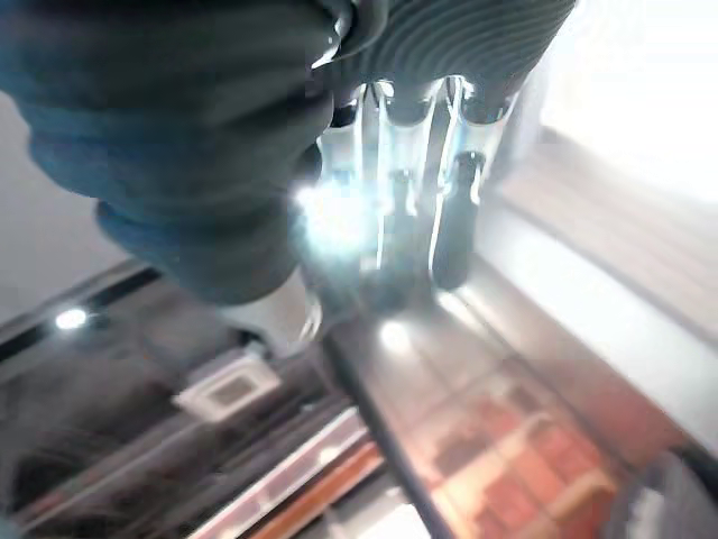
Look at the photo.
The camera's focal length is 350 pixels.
Prompt: How far do you reckon the spot at pixel 367,161 is from the spot at pixel 351,75? I need it in cm. Reply in plain English.
Response: That's roughly 3.4 cm.

Prompt: How far do you reckon the spot at pixel 365,155 is from the spot at pixel 189,194? I need it in cm. Reply in plain English.
Response: That's roughly 7.0 cm.

Prompt: How far do you reckon the spot at pixel 195,211 is from the spot at pixel 332,70? I need it in cm. Reply in plain English.
Response: That's roughly 4.7 cm.

Prompt: Find the depth of the spot at pixel 189,194. I need it in cm. Reply in plain English.
Response: The depth is 6.4 cm.

Prompt: For this image, is the camera closer to the spot at pixel 195,211 or not, when compared with the spot at pixel 365,155?
Response: Yes

Prompt: What is the depth value of the spot at pixel 351,75? I need it in cm. Reply in plain English.
Response: The depth is 8.8 cm.

Prompt: The spot at pixel 367,161 closer than the spot at pixel 332,70?
Response: No

